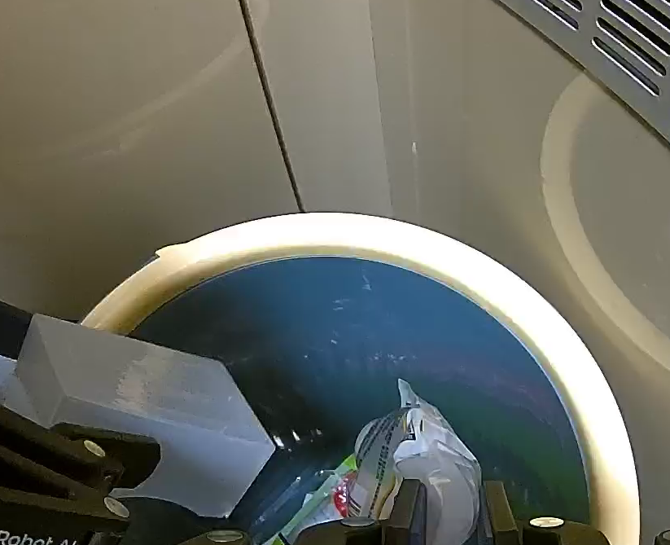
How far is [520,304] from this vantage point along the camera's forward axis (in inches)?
10.43

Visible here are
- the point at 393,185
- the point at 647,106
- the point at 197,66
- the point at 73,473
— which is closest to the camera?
the point at 73,473

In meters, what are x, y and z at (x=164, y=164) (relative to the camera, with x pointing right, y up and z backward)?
(-0.102, 0.065, -0.347)

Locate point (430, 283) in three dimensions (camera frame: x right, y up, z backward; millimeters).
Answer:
(46, -5, -291)

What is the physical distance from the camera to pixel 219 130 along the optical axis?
349 mm

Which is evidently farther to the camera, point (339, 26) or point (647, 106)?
point (339, 26)

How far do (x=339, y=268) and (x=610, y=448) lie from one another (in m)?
0.160

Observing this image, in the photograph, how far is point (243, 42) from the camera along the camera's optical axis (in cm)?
31.3

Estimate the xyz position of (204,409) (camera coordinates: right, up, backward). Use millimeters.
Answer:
(-50, -49, -220)

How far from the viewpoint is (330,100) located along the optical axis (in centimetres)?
37.2

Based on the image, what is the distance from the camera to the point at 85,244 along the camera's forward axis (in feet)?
1.165

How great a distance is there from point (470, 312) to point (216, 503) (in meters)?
0.145

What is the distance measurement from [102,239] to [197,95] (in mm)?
107

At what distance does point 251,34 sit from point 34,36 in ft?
0.388

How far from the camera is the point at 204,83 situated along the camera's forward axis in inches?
12.63

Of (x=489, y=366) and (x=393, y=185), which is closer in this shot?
(x=489, y=366)

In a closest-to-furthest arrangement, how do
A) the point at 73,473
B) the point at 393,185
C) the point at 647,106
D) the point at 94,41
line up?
the point at 73,473 < the point at 647,106 < the point at 94,41 < the point at 393,185

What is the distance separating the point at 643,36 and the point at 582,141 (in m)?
0.060

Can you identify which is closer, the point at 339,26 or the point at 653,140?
the point at 653,140

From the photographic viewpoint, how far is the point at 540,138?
0.772 feet

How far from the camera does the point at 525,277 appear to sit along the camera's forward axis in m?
0.311

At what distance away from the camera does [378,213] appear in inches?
18.59

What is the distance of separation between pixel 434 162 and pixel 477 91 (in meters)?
0.087
